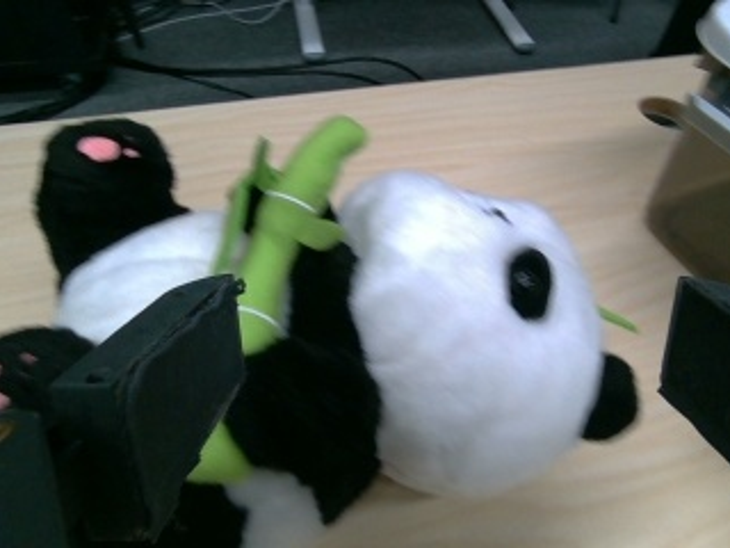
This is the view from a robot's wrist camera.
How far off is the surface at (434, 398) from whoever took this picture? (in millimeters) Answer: approx. 155 millimeters
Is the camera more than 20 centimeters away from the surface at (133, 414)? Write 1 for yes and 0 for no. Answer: 0
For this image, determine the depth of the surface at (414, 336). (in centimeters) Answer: approx. 15.6 centimeters
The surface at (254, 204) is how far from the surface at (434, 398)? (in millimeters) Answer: approx. 85 millimeters
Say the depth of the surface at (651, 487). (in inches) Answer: approx. 8.6 inches
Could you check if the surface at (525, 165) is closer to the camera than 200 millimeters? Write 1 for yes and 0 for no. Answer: 0
